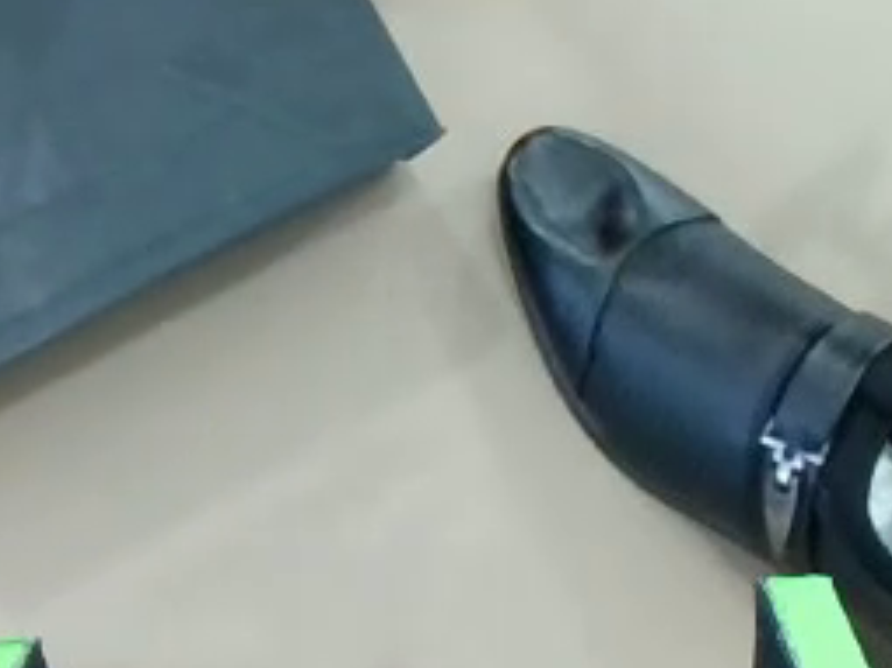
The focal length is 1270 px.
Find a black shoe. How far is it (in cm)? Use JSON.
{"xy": [739, 389], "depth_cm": 42.4}
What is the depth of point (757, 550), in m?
0.43
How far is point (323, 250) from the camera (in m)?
0.49
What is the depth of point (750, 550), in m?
0.44
